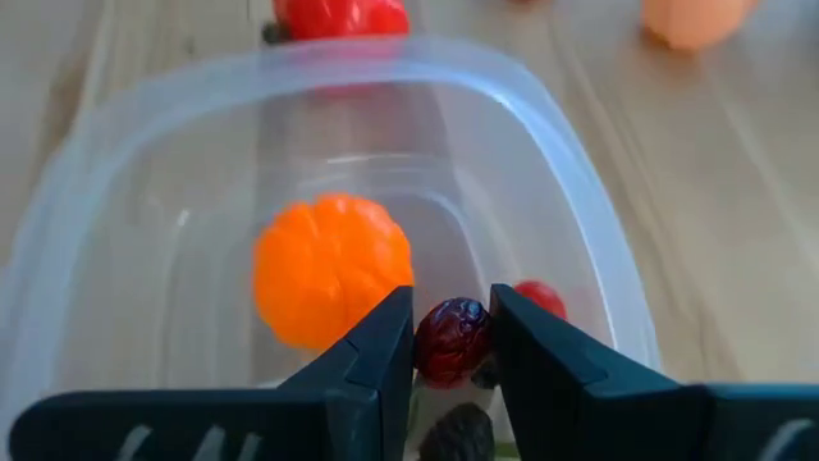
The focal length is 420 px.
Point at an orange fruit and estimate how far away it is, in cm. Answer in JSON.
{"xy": [330, 251], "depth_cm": 12.7}
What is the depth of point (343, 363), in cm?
6.6
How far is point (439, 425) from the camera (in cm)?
13.8
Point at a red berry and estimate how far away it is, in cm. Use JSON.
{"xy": [453, 345], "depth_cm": 9.9}
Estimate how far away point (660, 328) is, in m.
0.157
